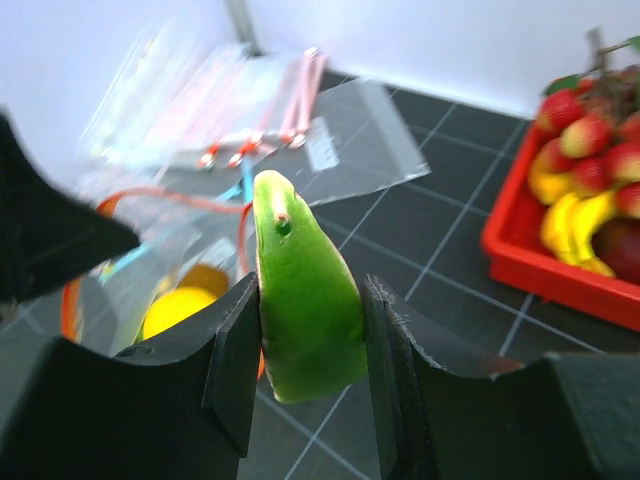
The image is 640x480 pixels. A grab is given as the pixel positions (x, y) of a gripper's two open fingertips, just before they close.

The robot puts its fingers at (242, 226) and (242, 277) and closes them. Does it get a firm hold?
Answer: No

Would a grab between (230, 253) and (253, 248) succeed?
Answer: Yes

